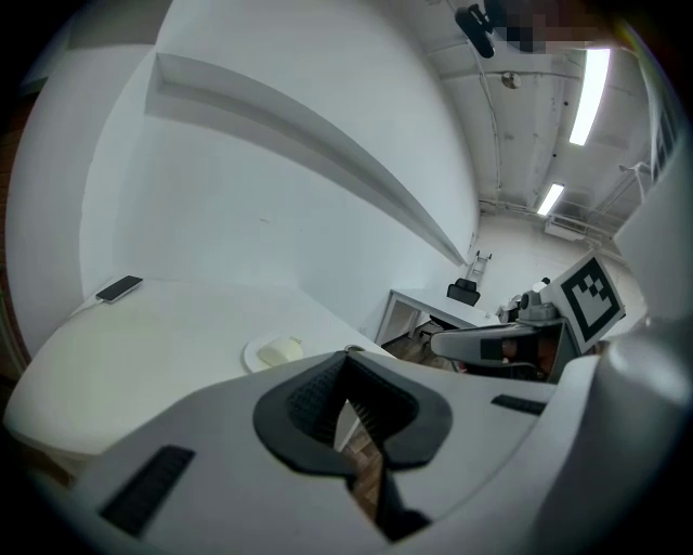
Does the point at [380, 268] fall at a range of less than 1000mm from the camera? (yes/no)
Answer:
No
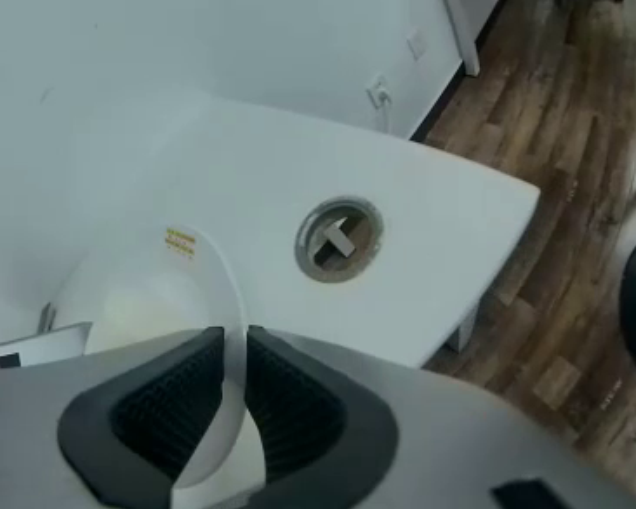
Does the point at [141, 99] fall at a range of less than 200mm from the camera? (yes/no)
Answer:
No
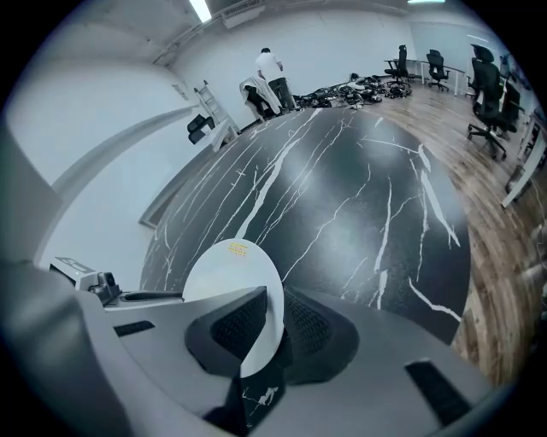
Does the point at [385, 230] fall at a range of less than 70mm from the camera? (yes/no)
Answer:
No
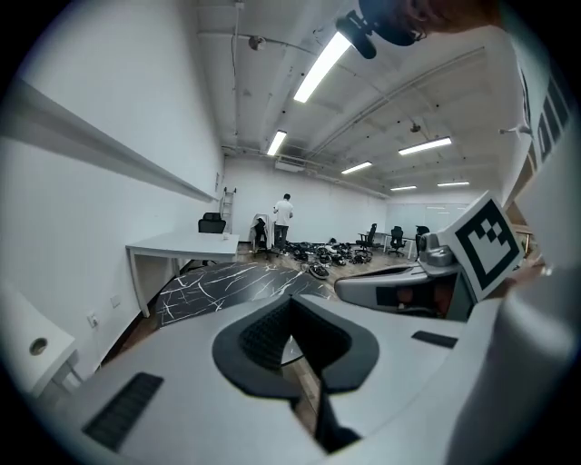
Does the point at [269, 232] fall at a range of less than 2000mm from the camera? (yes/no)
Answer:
No
